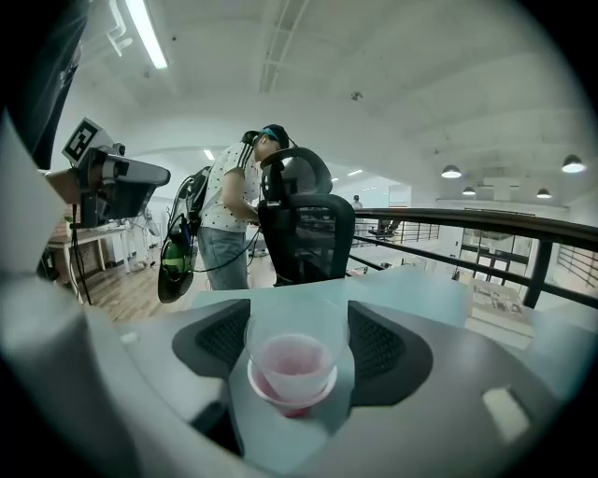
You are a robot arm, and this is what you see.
The estimated depth of the spot at pixel column 229, row 181 from the camera is 22in.
The z-distance from the camera to the spot at pixel column 227, row 170 is 22in.
Looking through the camera, the spot at pixel column 322, row 148 is about 111in away.
Of the two, the spot at pixel column 390, row 131 and the spot at pixel column 358, row 213, the farther is the spot at pixel column 390, row 131.
Measured from the camera, the spot at pixel column 394, row 218 is 31in away.
The spot at pixel column 372, row 127 appears at a camera distance of 112in.
